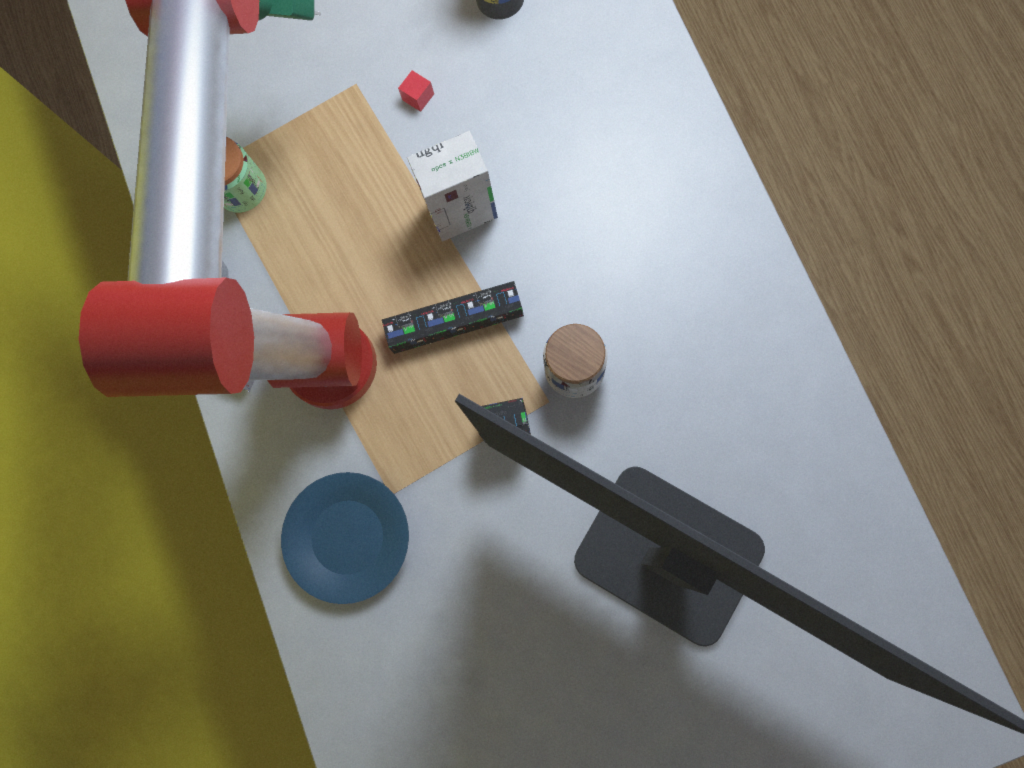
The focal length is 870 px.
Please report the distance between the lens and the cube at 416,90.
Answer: Close to 1.30 meters.
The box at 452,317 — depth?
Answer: Roughly 1.22 meters.
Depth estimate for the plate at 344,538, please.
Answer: Roughly 1.21 meters from the viewpoint.
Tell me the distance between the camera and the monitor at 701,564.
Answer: 0.91 meters from the camera.
